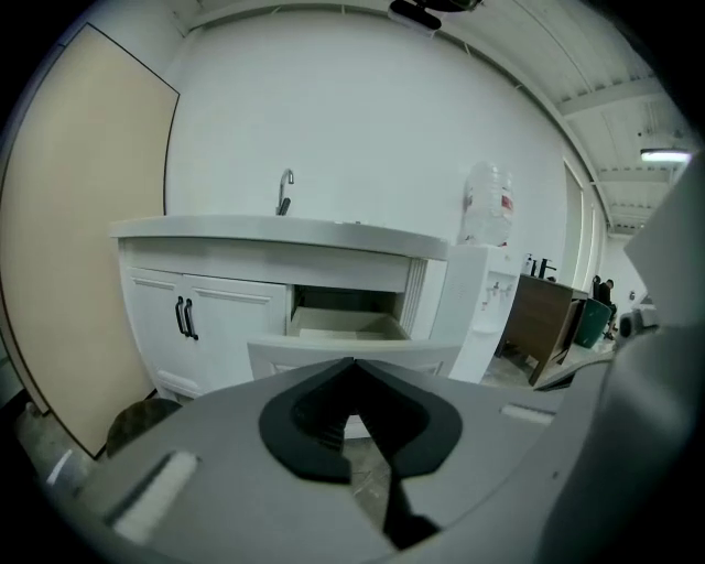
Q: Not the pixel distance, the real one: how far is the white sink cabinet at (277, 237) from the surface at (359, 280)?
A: 19.9 cm
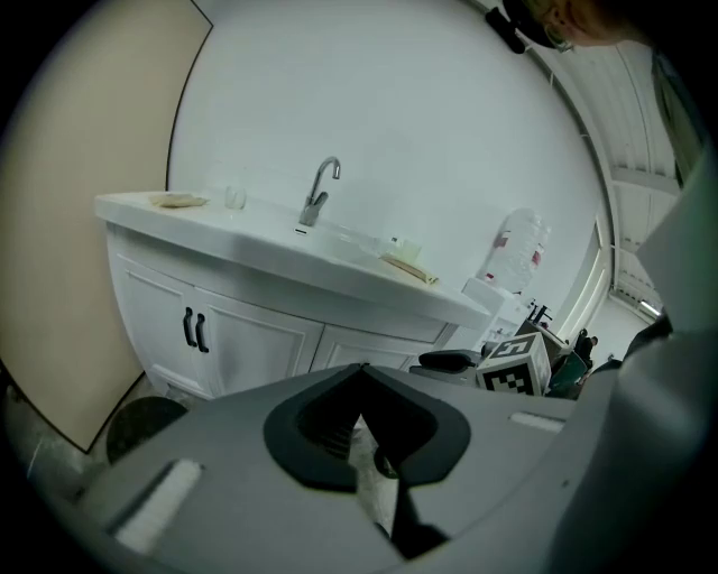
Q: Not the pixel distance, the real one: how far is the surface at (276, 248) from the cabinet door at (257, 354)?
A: 28.0 cm
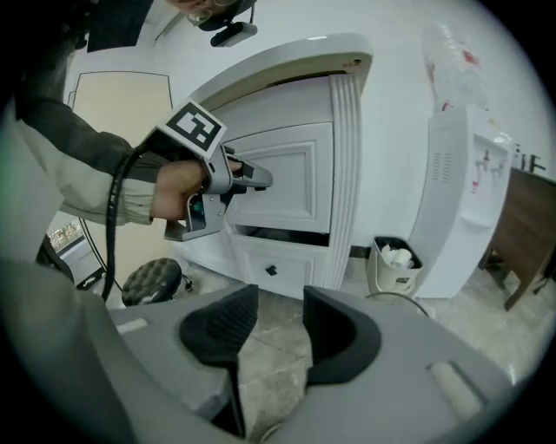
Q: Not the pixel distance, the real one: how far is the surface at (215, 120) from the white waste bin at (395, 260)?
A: 72.6 cm
